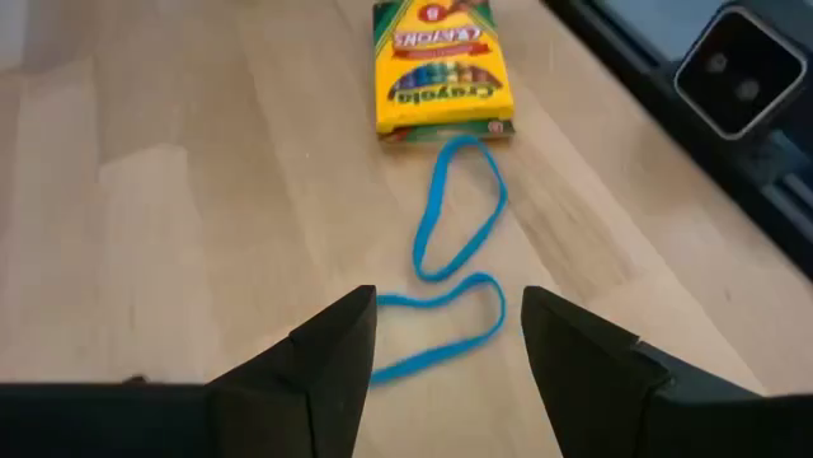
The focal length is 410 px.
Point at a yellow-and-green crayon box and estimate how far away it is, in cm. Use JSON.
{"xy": [442, 70], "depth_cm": 22.4}
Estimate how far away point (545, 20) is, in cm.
25.3
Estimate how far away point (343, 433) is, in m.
0.08
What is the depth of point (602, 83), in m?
0.23
